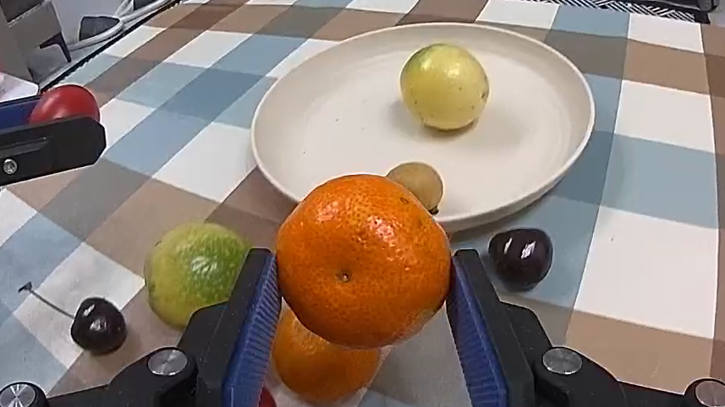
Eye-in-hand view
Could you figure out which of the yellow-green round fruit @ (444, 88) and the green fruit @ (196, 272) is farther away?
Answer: yellow-green round fruit
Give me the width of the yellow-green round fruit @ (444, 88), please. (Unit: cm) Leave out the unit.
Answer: 5.3
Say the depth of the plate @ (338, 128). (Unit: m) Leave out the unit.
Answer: 0.323
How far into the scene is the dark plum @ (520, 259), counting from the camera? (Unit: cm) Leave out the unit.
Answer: 20.3
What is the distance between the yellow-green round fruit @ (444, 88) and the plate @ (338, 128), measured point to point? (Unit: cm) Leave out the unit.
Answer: 7.6
